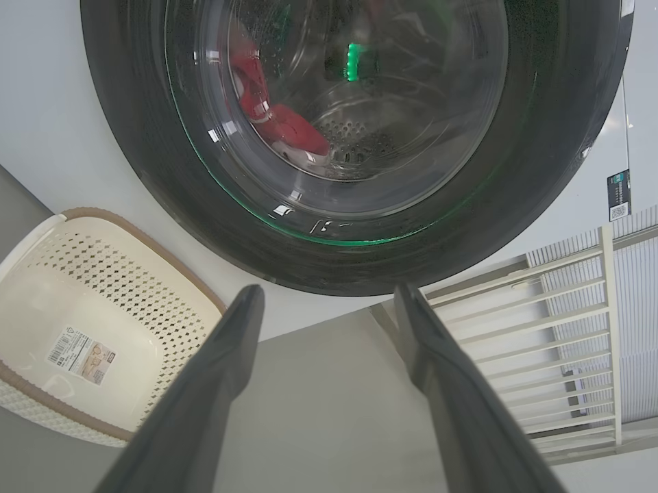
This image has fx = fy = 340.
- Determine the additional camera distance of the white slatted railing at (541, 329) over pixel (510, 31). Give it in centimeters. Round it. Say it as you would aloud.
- one hundred twenty-one centimetres
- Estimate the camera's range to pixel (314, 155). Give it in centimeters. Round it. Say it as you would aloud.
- forty-seven centimetres
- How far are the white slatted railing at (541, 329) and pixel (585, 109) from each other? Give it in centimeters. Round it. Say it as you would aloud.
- one hundred fifty-one centimetres
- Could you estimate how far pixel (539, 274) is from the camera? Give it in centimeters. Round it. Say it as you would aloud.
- one hundred thirty-four centimetres
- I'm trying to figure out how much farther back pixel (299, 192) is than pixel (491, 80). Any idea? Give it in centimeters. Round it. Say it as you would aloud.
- eight centimetres
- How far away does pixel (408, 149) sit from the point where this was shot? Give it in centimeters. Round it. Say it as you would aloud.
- forty-three centimetres
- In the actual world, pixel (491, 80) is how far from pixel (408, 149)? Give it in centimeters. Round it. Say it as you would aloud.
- thirteen centimetres
